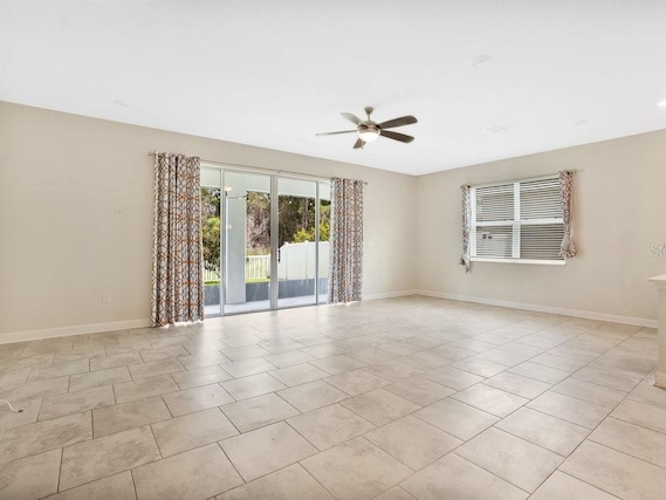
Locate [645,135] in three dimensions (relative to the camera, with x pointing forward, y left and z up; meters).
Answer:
(4.72, -4.48, 1.64)

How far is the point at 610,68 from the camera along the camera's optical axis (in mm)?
3049

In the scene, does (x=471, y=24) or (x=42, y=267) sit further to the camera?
(x=42, y=267)

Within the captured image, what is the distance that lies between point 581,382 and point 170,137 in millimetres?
5770

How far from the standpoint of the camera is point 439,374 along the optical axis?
3.10 metres

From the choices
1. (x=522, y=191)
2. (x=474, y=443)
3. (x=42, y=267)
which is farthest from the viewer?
(x=522, y=191)

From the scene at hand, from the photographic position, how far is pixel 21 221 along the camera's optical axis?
4193mm

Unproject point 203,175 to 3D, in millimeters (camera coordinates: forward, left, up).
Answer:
(5590, 2081, 1205)

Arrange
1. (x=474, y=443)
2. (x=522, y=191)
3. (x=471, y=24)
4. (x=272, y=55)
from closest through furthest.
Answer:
(x=474, y=443) < (x=471, y=24) < (x=272, y=55) < (x=522, y=191)

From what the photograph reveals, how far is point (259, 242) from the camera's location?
6160mm

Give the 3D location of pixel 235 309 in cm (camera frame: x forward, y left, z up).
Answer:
(598, 167, -103)

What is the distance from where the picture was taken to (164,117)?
455 centimetres

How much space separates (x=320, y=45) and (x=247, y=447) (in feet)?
9.79

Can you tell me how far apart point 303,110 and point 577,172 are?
4529 mm

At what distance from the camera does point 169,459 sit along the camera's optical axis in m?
1.90

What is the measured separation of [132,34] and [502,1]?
278cm

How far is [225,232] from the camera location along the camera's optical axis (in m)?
5.67

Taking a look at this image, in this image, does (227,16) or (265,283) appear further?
(265,283)

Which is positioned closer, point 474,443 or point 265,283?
point 474,443

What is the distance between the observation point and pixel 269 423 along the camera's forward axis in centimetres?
228

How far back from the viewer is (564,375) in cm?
304

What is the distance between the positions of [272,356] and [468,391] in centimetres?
197

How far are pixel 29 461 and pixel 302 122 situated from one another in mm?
4124
